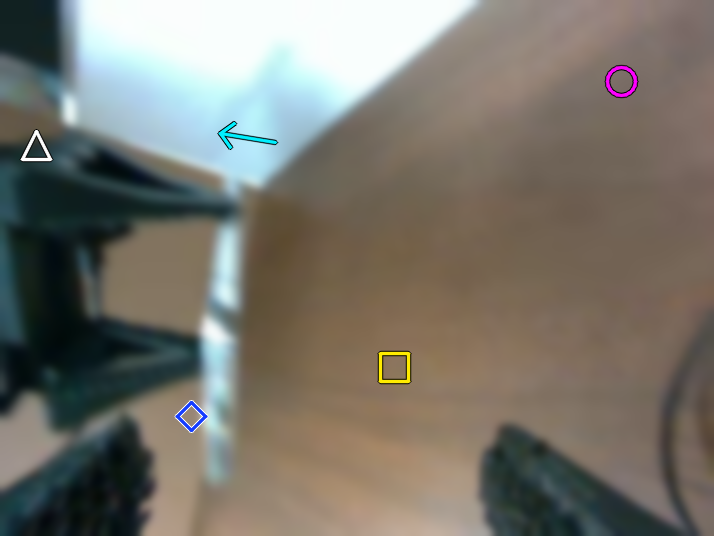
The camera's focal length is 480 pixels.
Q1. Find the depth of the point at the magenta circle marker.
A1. It's about 325 mm away.

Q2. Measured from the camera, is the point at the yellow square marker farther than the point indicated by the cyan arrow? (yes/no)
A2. No

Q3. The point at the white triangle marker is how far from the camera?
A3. 167 mm or so.

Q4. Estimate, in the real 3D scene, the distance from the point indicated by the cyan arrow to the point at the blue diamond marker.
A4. approx 486 mm

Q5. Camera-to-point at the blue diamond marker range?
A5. I'd say 818 mm.

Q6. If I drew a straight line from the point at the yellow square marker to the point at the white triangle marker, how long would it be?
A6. Just about 342 mm.

